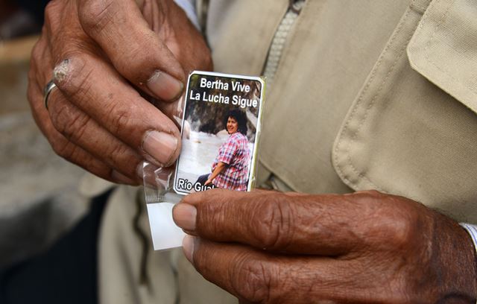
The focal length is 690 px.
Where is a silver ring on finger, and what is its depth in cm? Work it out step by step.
Location: (48, 92)
Opposite edges: (45, 106), (51, 80)
Span in pixels = sqrt((51 - 45)^2 + (106 - 80)^2) = 27 px
Actual span: about 1.3 cm
Depth = focal length * actual span / span in pixels = 690 * 1.3 / 27 = 33.2 cm
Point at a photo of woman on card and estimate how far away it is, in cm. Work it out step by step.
Location: (218, 133)
Opposite edges: (208, 189), (230, 76)
Span in pixels = sqrt((230 - 208)^2 + (189 - 76)^2) = 115 px
Actual span: about 4.9 cm
Depth = focal length * actual span / span in pixels = 690 * 4.9 / 115 = 29.4 cm
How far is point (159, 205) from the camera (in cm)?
29.5
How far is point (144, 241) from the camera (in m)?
0.389
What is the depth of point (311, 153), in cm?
30.9
